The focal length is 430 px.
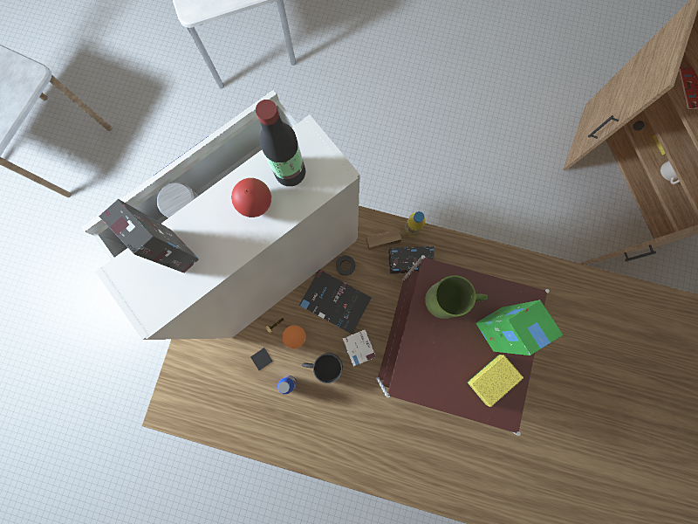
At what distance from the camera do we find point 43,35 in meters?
2.212

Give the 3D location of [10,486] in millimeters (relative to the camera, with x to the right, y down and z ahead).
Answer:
(-1453, 966, 1841)

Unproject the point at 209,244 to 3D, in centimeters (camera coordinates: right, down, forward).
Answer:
(-26.1, -3.2, 80.4)

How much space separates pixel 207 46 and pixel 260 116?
192.6 centimetres

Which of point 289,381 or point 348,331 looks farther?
point 348,331

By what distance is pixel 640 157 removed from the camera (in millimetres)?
1909

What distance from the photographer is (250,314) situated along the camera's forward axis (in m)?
1.220

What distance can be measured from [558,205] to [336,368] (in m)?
1.396

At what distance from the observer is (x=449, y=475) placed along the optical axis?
1.246 metres

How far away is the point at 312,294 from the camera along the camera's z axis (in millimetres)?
1316

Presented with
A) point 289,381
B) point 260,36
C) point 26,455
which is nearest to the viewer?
point 289,381

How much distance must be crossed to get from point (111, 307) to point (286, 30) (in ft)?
4.888

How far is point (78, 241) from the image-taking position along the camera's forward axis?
202.3 centimetres

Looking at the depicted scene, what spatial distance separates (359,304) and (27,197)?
5.918 ft

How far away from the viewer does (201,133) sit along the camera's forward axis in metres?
2.110

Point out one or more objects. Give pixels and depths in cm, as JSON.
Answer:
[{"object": "tile", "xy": [261, 359], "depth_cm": 130.5}, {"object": "sponge", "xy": [495, 380], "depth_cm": 88.7}, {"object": "book", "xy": [335, 301], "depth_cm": 131.2}, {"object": "box", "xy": [407, 258], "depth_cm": 129.0}]

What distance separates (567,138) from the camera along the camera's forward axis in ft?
6.842

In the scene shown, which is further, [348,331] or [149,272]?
[348,331]
